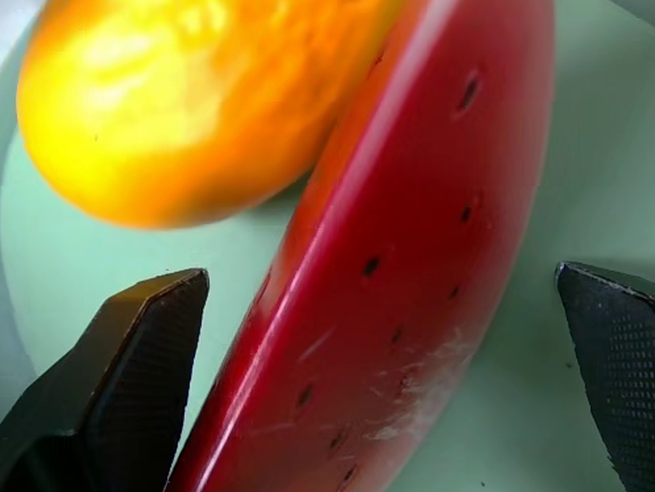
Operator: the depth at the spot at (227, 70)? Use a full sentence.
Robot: The spot at (227, 70) is at a depth of 7.9 centimeters.
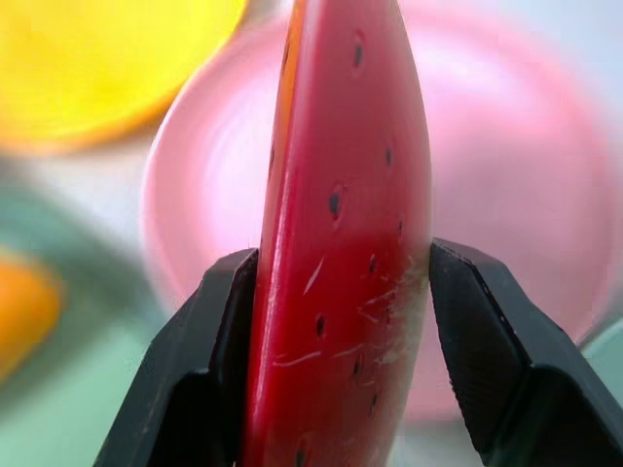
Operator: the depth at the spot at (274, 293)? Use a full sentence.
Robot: The spot at (274, 293) is at a depth of 6.2 centimeters.
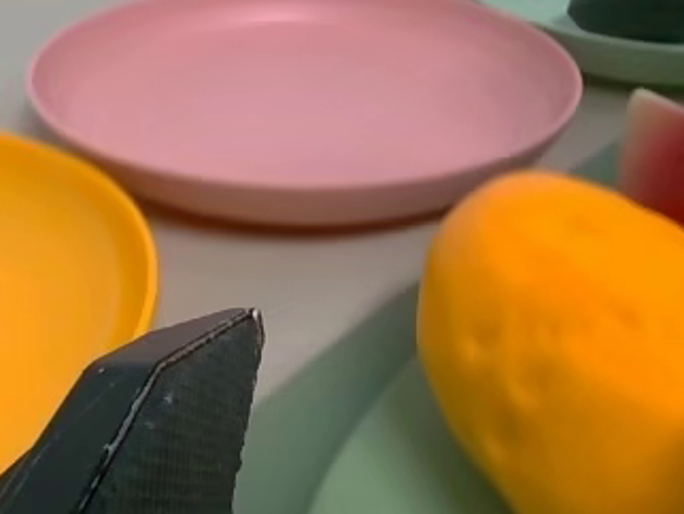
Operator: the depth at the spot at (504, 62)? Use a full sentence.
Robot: The spot at (504, 62) is at a depth of 34.8 centimeters.
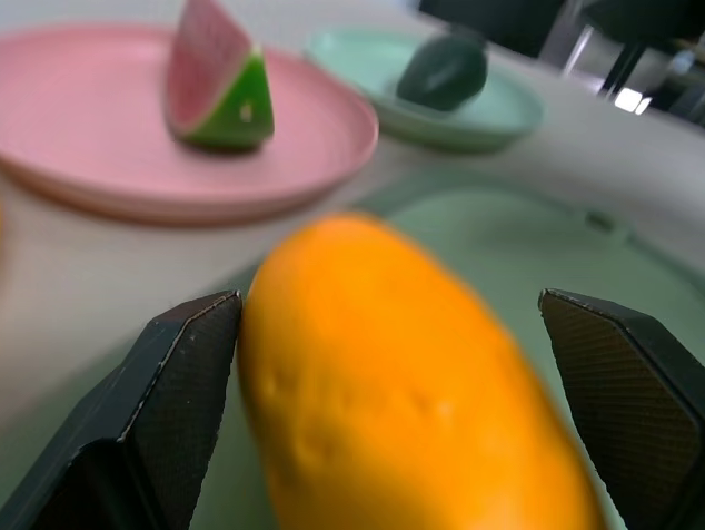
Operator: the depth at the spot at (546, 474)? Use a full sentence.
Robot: The spot at (546, 474) is at a depth of 6.9 centimeters.
